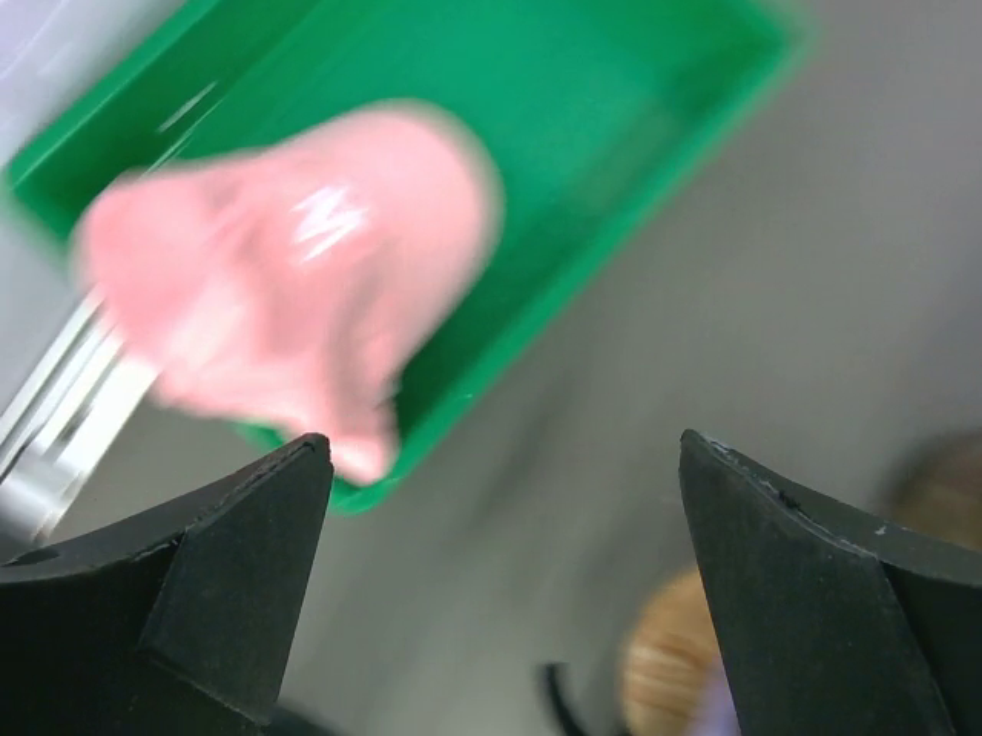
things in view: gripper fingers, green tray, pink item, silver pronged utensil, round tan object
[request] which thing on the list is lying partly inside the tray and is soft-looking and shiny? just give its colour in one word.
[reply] pink
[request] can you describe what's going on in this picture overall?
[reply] a dark two-fingered gripper is held open above a grey surface. in front of it is a green tray with a shiny pink item lying partly over its edge, next to something silver with fork-like prongs. part of a round, tan wooden-looking object shows at the lower right.
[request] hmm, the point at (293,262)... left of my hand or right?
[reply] From the hand's current position, the point at (293,262) is to the left.
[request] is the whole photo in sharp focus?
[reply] no, the gripper fingers are fairly sharp but everything beyond them is blurry.
